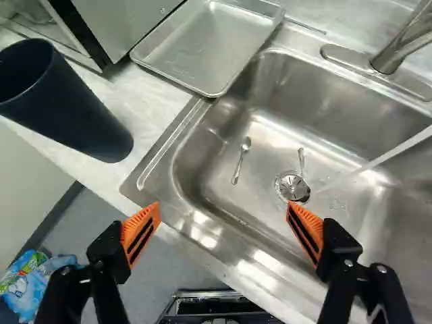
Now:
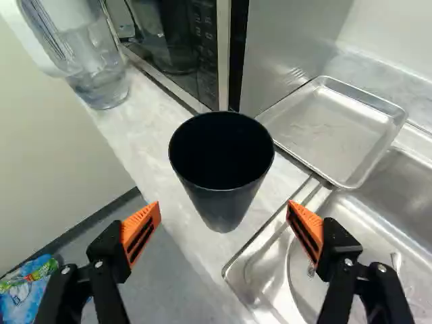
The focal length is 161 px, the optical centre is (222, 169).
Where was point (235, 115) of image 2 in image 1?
[32, 41]
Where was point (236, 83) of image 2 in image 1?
[70, 12]
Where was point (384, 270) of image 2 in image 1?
on the gripper
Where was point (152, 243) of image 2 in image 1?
hidden
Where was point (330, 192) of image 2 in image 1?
[210, 105]
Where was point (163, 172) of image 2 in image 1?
hidden
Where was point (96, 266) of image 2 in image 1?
on the gripper
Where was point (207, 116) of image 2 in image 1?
[9, 51]
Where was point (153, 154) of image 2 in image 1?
hidden
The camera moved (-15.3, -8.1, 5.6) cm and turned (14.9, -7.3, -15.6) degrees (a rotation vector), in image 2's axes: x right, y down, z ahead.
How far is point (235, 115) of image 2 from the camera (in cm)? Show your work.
Match in image 1: (32, 41)
Lens distortion: too large to triangulate
Estimated depth ≈ 15.7 cm
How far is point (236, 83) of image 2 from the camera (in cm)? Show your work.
Match in image 1: (70, 12)
Lens distortion: too large to triangulate
Estimated depth ≈ 24.9 cm
